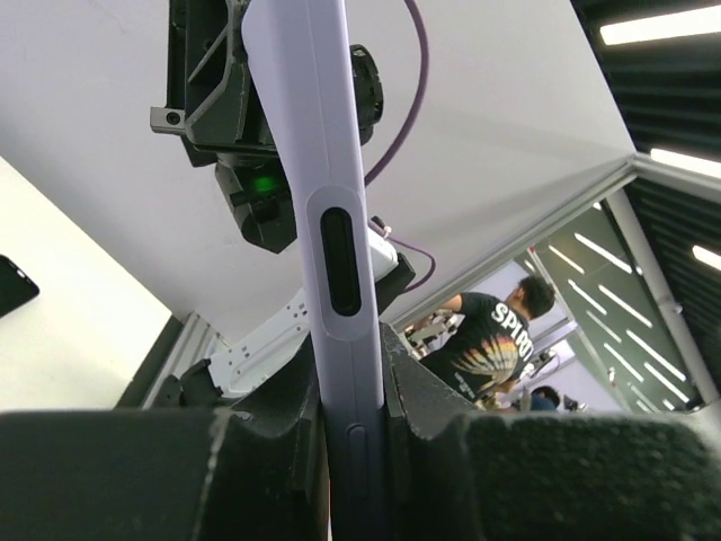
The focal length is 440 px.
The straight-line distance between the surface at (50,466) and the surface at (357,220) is 58 mm.
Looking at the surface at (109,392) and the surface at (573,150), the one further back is the surface at (573,150).
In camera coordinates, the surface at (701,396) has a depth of 4292 mm.
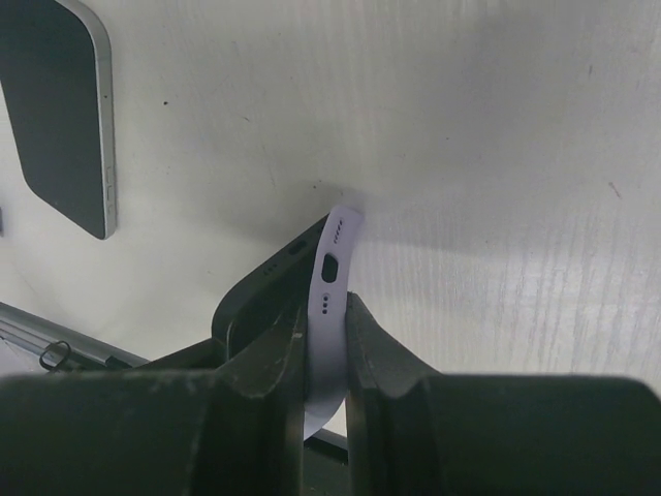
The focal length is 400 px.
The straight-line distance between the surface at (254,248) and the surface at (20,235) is 278 mm.
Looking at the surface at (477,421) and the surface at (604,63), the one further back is the surface at (604,63).
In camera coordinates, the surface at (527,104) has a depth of 115 mm.
